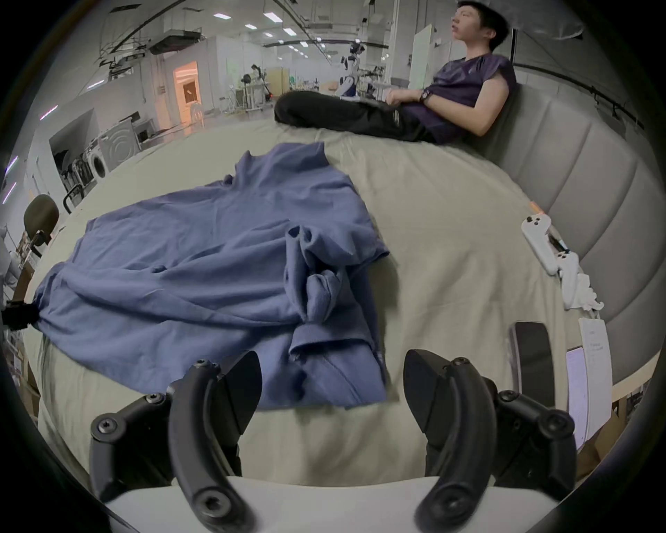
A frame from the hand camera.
Say whether pixel [456, 327] is located less than 30 centimeters from the camera that shot this. Yes
Please report the distance between the lens and pixel [385, 328]. [cm] 15.0 centimeters
Tell me: pixel [491, 187] or pixel [225, 318], which is nearer the camera? Pixel [225, 318]
What's the camera's distance to pixel [194, 293] (cm)? 15.0 centimeters
Quick one: depth of pixel [343, 145] (cm)? 41.1 centimeters
